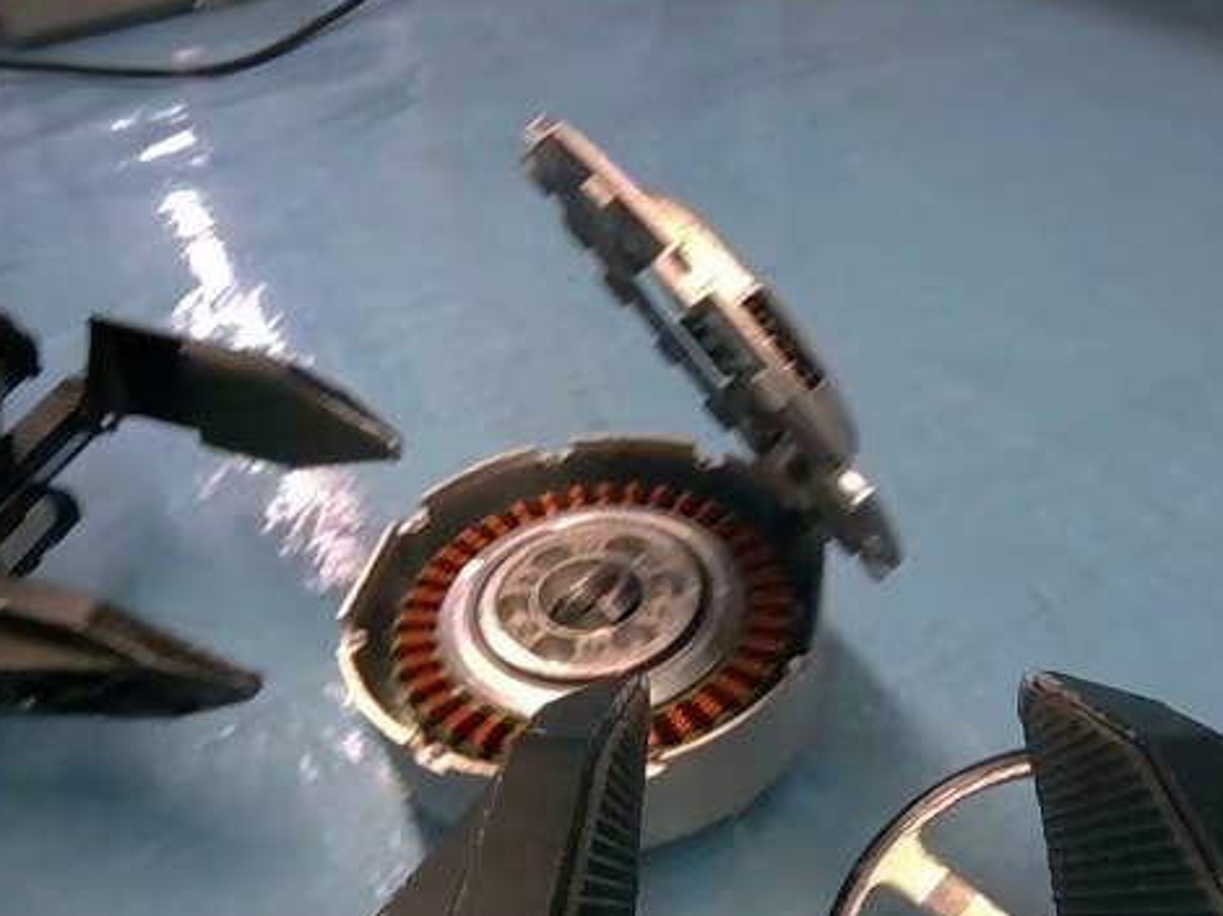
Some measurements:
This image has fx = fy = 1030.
What is the true length of the lid, not its size in pixels (millimeters)? Number only. 91
I'd like the distance from the camera to the lid. Answer in millimeters. Number only. 167
